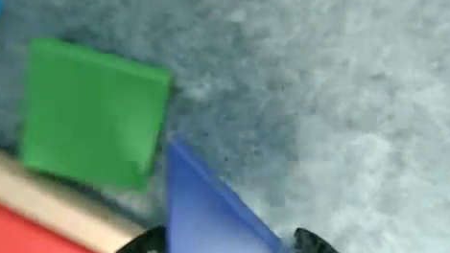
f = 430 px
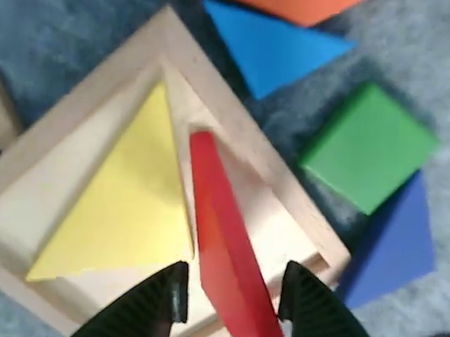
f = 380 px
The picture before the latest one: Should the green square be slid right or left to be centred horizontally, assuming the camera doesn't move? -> right
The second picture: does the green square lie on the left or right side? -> right
